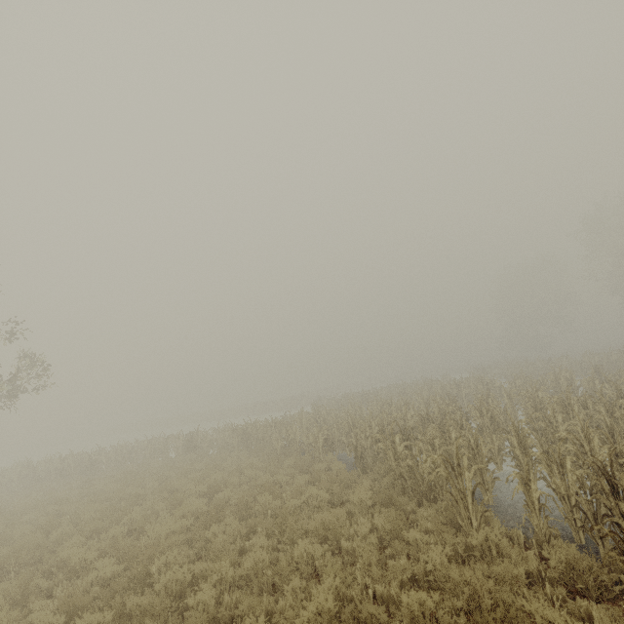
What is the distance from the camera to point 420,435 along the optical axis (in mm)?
9859

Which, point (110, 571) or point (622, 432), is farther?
point (622, 432)

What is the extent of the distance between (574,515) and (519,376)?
16418mm

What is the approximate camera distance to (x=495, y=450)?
9.73m

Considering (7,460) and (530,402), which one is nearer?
(530,402)

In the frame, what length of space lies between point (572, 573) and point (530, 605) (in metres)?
1.42

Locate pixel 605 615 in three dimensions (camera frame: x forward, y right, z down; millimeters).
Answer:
(3791, 3572, 3690)

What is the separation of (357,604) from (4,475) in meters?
27.0

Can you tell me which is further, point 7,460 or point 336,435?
point 7,460

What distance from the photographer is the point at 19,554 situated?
8.27 meters

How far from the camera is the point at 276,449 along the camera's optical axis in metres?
15.7

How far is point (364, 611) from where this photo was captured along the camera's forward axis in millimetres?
4383

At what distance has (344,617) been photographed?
4.46 metres

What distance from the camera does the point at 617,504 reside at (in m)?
4.74

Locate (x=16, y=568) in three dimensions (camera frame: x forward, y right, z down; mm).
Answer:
(8172, -7751, 6729)

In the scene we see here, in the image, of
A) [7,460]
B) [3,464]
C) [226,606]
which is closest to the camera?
[226,606]

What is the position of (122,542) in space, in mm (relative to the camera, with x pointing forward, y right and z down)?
(8156, -4957, 6028)

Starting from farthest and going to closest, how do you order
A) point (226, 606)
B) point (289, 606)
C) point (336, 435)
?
point (336, 435), point (226, 606), point (289, 606)

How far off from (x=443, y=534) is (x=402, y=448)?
3.17 metres

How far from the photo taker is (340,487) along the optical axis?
9.84 metres

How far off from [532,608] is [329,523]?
4331mm
